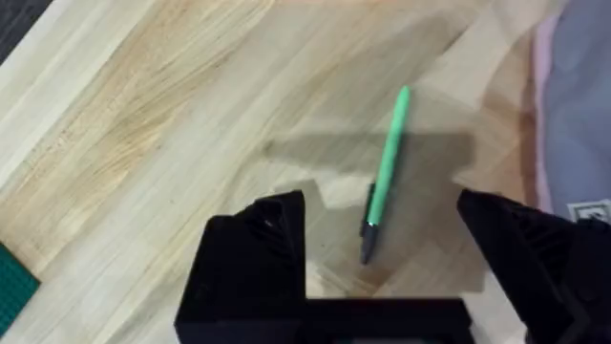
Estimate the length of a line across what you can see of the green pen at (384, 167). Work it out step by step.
True span ≈ 14.4 cm
Edges: (360, 261), (406, 87)
Apparent span = √((406 - 360)² + (261 - 87)²) = 180 px
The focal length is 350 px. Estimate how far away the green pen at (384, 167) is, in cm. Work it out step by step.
Depth = focal length · true span / apparent span = 350 · 14.4 / 180 = 28.0 cm
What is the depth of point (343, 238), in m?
0.286
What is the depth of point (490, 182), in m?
0.271
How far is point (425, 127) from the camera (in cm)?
28.0
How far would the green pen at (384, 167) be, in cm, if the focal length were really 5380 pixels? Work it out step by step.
Depth = focal length · true span / apparent span = 5380 · 14.4 / 180 = 430.4 cm
